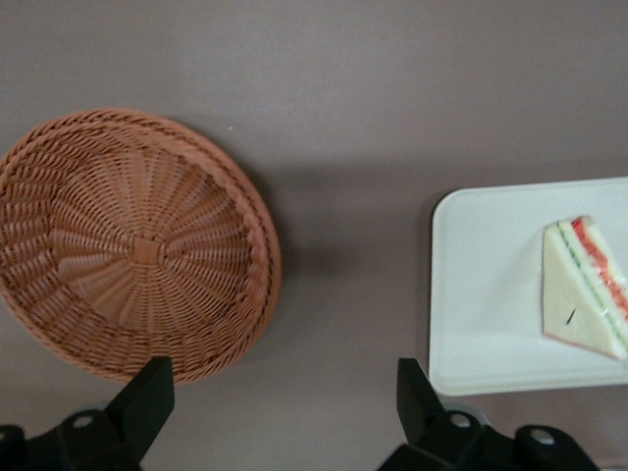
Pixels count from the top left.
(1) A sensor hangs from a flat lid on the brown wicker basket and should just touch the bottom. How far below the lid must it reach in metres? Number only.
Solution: 0.045
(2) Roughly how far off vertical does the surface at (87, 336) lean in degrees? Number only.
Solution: 32
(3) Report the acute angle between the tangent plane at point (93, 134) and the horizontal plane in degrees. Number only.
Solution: 66
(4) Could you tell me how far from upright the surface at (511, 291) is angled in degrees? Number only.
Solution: 90
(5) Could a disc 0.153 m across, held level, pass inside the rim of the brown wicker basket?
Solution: Yes.
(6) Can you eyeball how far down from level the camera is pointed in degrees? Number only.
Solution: 73
